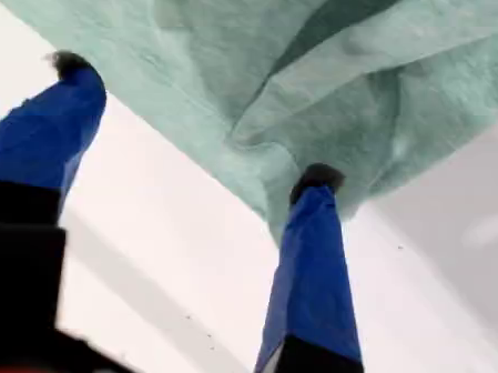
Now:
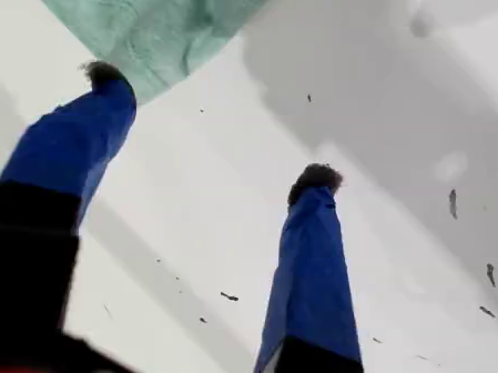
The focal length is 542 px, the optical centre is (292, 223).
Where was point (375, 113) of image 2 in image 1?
[466, 210]
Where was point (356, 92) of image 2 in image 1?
[445, 188]
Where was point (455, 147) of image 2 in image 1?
out of view
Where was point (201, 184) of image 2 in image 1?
[245, 252]
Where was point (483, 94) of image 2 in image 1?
out of view
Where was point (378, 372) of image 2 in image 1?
out of view
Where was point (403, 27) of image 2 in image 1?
out of view
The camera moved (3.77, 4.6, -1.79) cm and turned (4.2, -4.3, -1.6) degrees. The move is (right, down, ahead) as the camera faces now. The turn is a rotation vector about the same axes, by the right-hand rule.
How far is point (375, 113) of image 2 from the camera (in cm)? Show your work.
Same point in image 1: (466, 210)
Lens distortion: small
Without the rotation = (466, 210) rotated by (-4.2, 4.3, 1.6) degrees = (512, 256)
Shift in y = 256 − 113 = 143 px
Pixels from centre = 256 − 223 = 33 px
Depth = (focal length × move down − pixels from centre × move ahead) ÷ shift = (542 × 4.6 − 33 × (-1.79)) ÷ 143 = (2493.2 − (-59.07)) ÷ 143 = 2552.27 ÷ 143 = 17.8 cm
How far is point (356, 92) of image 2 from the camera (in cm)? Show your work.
Same point in image 1: (445, 188)
Lens distortion: small
Without the rotation = (445, 188) rotated by (-4.2, 4.3, 1.6) degrees = (490, 232)
Shift in y = 232 − 92 = 140 px
Pixels from centre = 232 − 223 = 9 px
Depth = (focal length × move down − pixels from centre × move ahead) ÷ shift = (542 × 4.6 − 9 × (-1.79)) ÷ 140 = (2493.2 − (-16.11)) ÷ 140 = 2509.31 ÷ 140 = 17.9 cm
